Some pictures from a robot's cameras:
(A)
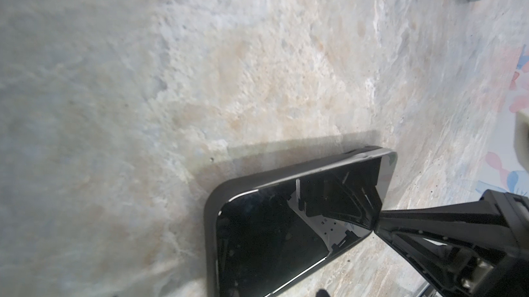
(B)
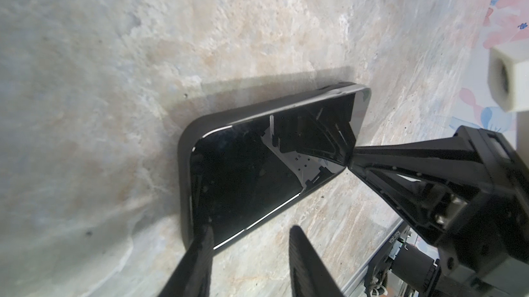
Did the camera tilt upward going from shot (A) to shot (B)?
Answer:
no
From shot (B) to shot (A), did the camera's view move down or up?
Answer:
up
